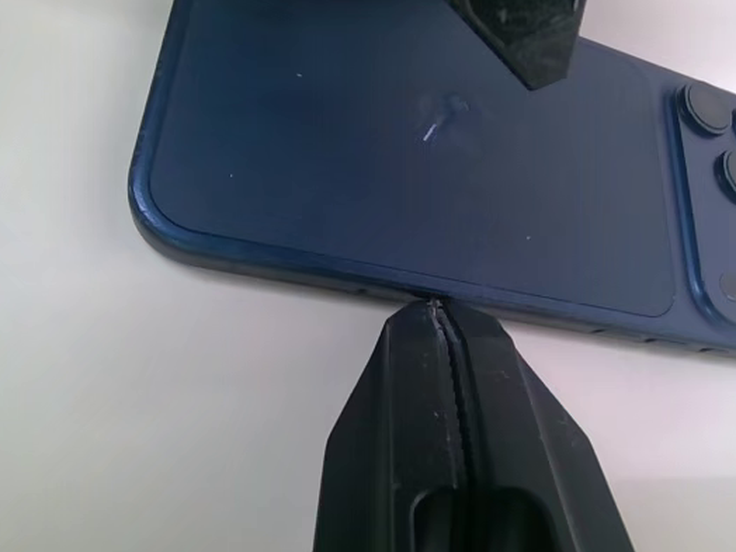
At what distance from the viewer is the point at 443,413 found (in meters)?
0.063

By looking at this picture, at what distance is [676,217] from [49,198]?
0.449ft

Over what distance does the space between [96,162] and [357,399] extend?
2.72 inches

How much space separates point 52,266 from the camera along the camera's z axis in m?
0.096

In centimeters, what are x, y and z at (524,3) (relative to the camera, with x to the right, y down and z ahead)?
(2.3, -4.1, 8.2)

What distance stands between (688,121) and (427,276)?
98mm

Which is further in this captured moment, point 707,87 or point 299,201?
point 707,87

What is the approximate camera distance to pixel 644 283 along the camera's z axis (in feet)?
0.402

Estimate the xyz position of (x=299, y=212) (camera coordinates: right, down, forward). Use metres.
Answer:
(-0.012, -0.011, 0.100)

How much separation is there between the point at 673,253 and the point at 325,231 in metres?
0.086

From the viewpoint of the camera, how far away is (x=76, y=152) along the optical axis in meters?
0.103

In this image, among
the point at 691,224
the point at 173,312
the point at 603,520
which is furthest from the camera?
the point at 691,224

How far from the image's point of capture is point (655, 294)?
0.402 feet

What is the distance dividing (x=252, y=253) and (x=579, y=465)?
6.2 cm

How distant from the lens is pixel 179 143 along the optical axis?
0.323ft

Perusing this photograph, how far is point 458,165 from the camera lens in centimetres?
11.3

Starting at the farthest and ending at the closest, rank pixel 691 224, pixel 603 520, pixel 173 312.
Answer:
pixel 691 224 → pixel 173 312 → pixel 603 520

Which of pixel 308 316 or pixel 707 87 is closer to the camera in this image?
pixel 308 316

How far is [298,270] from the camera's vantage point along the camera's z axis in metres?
0.098

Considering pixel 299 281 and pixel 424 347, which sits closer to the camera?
pixel 424 347

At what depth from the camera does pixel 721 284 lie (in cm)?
13.0

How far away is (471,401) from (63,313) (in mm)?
71

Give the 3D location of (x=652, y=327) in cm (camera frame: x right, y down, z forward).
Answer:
(6.3, 1.1, 12.0)
